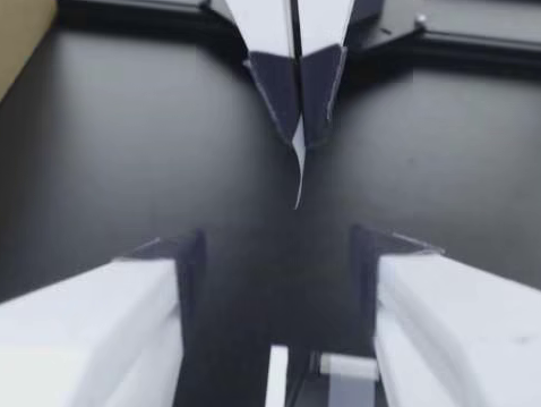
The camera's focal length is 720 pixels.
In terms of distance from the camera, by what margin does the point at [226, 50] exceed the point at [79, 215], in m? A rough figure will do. about 0.16 meters
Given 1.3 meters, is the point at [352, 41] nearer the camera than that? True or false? true
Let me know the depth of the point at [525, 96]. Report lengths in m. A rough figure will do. about 0.59 meters
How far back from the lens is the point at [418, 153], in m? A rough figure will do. about 0.52 meters
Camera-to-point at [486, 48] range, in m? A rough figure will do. about 0.62 meters
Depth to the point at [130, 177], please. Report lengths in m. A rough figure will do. about 0.49 meters
